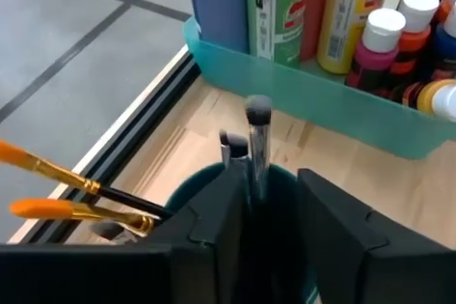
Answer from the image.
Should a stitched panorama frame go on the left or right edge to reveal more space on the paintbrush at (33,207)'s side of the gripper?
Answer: Left.
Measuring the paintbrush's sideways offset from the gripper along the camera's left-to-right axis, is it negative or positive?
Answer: Negative.
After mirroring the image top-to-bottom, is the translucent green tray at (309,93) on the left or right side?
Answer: Right.
